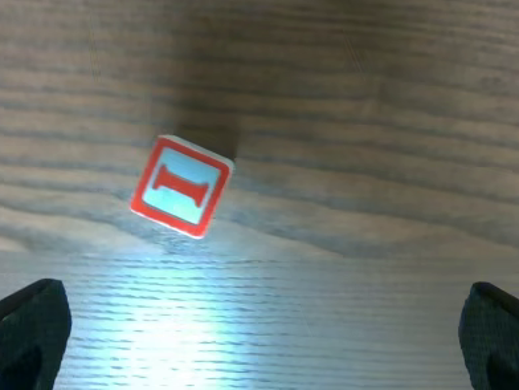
From the viewpoint of this photo, the red-marked block at (186, 175) is 154 mm away.
With the gripper as reference, the red-marked block at (186, 175) sits to the left.
